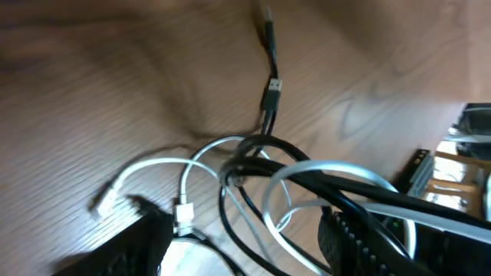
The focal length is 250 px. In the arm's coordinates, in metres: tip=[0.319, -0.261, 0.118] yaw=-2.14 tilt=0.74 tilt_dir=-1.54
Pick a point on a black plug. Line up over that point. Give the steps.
Black plug: at (270, 96)
Going straight down, the gripper lands at: (149, 172)
Error right in the picture ≈ 0.121 m
Error up in the picture ≈ 0.065 m
Picture right, in the arm's axes = (cos(yaw), sin(yaw)) = (cos(-2.14), sin(-2.14)) = (-0.539, -0.842)
Picture up, in the arm's axes = (-sin(yaw), cos(yaw)) = (0.842, -0.539)
Move = error right * picture right + error up * picture up = 0.121 * (-0.539, -0.842) + 0.065 * (0.842, -0.539) = (-0.010, -0.137) m
Target = tip + move = (0.319, -0.261) + (-0.010, -0.137) = (0.309, -0.398) m
Length of the move = sqrt((-0.010)^2 + (-0.137)^2) = 0.137 m
Lined up before moving (within 0.02 m)? 0.137 >= 0.02, so no
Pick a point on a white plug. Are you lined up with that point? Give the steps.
White plug: at (107, 201)
Going straight down, the gripper lands at: (149, 172)
Error right in the picture ≈ -0.029 m
Error up in the picture ≈ -0.019 m
Picture right, in the arm's axes = (cos(yaw), sin(yaw)) = (cos(-2.14), sin(-2.14)) = (-0.539, -0.842)
Picture up, in the arm's axes = (-sin(yaw), cos(yaw)) = (0.842, -0.539)
Move = error right * picture right + error up * picture up = -0.029 * (-0.539, -0.842) + (-0.019) * (0.842, -0.539) = (0.000, 0.035) m
Target = tip + move = (0.319, -0.261) + (0.000, 0.035) = (0.319, -0.226) m
Length of the move = sqrt(0.000^2 + 0.035^2) = 0.035 m
Lined up (within 0.02 m)? 0.035 >= 0.02, so no
